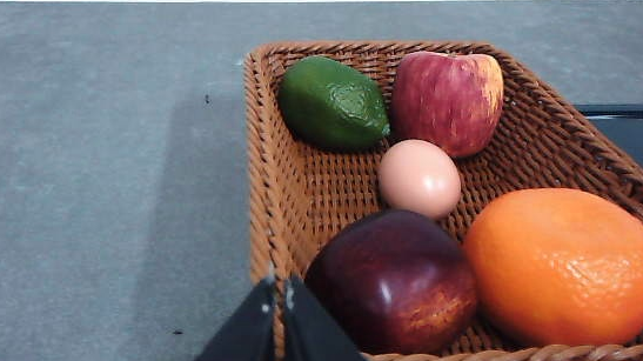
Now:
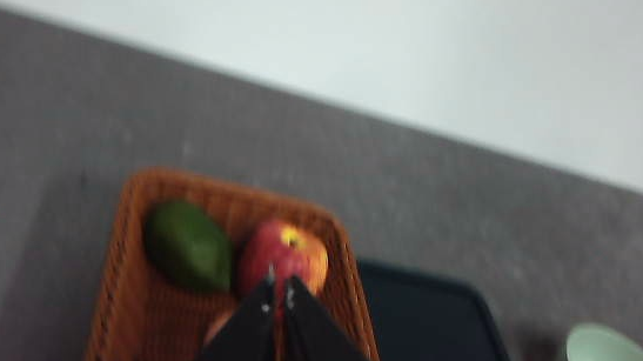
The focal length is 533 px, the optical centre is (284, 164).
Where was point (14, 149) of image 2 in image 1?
[135, 89]
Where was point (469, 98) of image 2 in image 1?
out of view
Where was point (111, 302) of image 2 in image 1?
[261, 137]
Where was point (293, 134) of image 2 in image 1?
[411, 30]
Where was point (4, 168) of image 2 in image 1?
[129, 103]
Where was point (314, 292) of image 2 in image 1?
[495, 99]
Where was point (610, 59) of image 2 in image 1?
out of view
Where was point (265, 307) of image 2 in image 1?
on the gripper
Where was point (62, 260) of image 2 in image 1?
[205, 158]
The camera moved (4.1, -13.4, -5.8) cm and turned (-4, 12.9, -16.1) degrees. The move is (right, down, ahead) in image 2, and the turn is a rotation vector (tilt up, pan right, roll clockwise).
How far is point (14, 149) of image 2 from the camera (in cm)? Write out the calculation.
In image 1: (135, 89)
Lens distortion: small
Without the rotation = (135, 89) rotated by (4, -12.9, 16.1) degrees = (29, -18)
Shift in y = -18 - 149 = -167 px
Pixels from centre = -18 - 164 = -182 px
Depth = (focal length · move down - pixels from centre · move ahead) / shift = (533 · (-13.4) - (-182) · (-5.8)) / (-167) = (-7142.2 - 1055.6) / (-167) = -8197.8 / (-167) = 49.1 cm
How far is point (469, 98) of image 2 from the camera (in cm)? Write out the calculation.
In image 1: out of view, so can't triangulate
Depth by eye ≈ 82.6 cm
